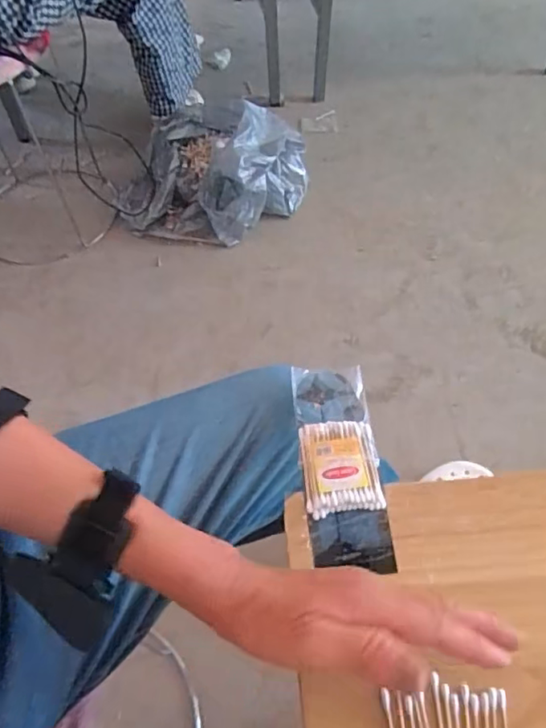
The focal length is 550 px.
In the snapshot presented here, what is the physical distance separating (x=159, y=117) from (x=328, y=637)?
1446 millimetres

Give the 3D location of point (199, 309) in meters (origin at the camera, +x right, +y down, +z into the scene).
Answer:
(-0.163, -0.120, 1.223)

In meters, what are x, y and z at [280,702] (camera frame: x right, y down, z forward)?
(0.011, 0.470, 0.767)

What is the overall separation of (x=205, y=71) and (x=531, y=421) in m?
1.45

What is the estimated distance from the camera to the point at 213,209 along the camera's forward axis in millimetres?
1298

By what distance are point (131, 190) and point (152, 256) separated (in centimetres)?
23.7

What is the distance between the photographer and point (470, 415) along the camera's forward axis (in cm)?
106.9

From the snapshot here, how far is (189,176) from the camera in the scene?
1.32 meters

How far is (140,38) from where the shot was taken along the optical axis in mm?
1253

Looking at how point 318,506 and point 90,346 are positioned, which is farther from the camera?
point 90,346

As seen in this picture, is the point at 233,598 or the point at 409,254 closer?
the point at 233,598

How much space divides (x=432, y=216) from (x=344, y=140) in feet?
1.13

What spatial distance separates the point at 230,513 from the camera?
0.47 metres

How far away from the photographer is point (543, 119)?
1480 mm

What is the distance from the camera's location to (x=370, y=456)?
445 millimetres

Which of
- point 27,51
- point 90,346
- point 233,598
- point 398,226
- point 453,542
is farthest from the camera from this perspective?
point 398,226

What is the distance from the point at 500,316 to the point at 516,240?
0.18m

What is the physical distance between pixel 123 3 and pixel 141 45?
10.8 cm

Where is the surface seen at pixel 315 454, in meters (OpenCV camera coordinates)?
(0.034, 0.072, 0.442)

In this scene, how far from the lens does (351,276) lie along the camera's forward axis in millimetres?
1253

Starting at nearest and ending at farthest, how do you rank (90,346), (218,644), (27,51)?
1. (218,644)
2. (27,51)
3. (90,346)

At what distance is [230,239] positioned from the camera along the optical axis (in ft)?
4.27

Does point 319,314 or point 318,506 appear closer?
point 318,506
